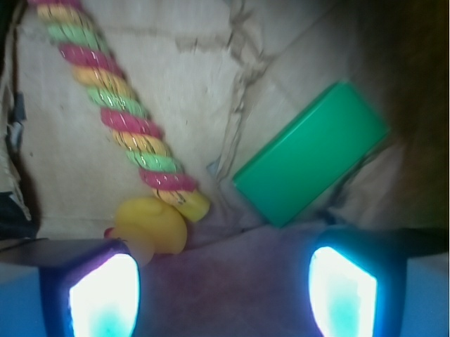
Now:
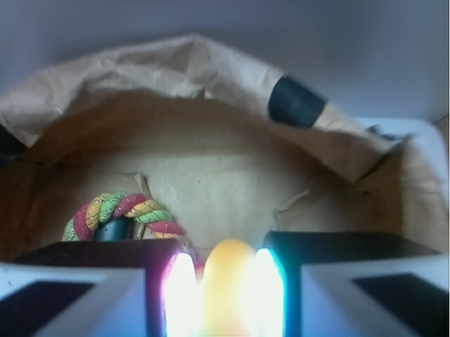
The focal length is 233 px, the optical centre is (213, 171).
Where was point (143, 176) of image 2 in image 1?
out of view
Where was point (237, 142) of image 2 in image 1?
out of view
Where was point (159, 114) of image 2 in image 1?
out of view
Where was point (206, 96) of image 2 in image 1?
out of view
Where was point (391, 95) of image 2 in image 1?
out of view
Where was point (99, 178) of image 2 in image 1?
out of view
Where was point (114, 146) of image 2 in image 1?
out of view
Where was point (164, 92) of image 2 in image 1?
out of view
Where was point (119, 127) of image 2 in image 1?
out of view
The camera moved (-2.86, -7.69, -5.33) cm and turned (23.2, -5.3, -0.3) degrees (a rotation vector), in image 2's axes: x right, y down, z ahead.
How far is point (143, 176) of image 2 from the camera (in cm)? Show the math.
Same point in image 1: out of view, so can't triangulate
Estimated depth ≈ 18.5 cm
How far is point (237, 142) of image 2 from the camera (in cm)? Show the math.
Same point in image 1: out of view, so can't triangulate
Estimated depth ≈ 17.8 cm
